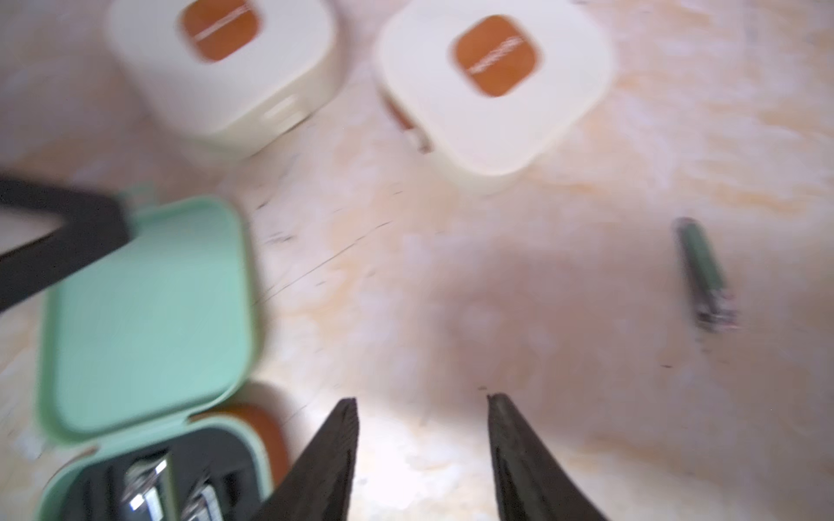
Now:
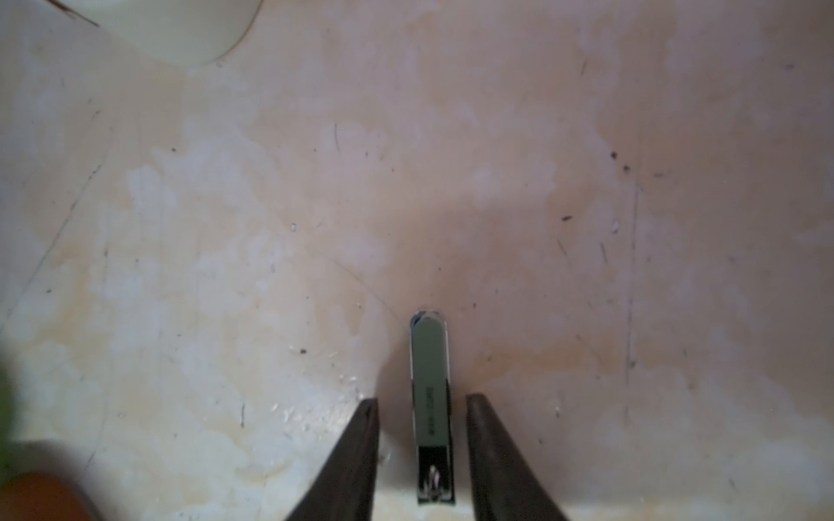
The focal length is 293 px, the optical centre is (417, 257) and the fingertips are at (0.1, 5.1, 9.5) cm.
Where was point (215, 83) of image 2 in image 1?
[478, 207]
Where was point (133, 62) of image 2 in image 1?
[432, 175]
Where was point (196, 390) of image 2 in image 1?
[398, 388]
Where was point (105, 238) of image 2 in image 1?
[375, 265]
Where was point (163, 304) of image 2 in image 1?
[397, 322]
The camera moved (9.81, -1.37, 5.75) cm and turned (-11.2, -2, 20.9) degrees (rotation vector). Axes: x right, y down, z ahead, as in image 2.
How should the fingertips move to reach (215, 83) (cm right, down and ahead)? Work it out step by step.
Same point in image 1: (478, 207)
Lens distortion: small
Corrected for the turn = (478, 207) rotated by (11.2, 2, -20.9) degrees = (458, 124)
Disparity in x = 458 - 215 = 243 px
Pixels from centre = 458 - 417 = 41 px
Depth = (focal length * move right - pixels from centre * move ahead) / disparity = (293 * 9.81 - 41 * 5.75) / 243 = (2874.33 - 235.75) / 243 = 2638.58 / 243 = 10.9 cm
Right of the camera: about -7.6 cm
Down from the camera: about -6.1 cm
From the fingertips = (right, down, depth) - fingertips = (-7.6, -6.1, 10.9) - (0.1, 5.1, 9.5) = (-7.7, -11.2, 1.4) cm
Would closing now pinch that exact spot? no
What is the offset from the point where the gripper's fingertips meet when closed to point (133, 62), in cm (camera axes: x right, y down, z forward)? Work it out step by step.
Same point in image 1: (432, 175)
Lens distortion: small
Corrected for the turn = (432, 175) rotated by (11.2, 2, -20.9) degrees = (400, 108)
Disparity in x = 400 - 133 = 267 px
Pixels from centre = 400 - 417 = -17 px
Depth = (focal length * move right - pixels from centre * move ahead) / disparity = (293 * 9.81 - (-17) * 5.75) / 267 = (2874.33 - (-97.75)) / 267 = 2972.08 / 267 = 11.1 cm
Right of the camera: about -10.8 cm
Down from the camera: about -6.9 cm
From the fingertips = (right, down, depth) - fingertips = (-10.8, -6.9, 11.1) - (0.1, 5.1, 9.5) = (-10.9, -12.0, 1.6) cm
Would closing now pinch that exact spot? no
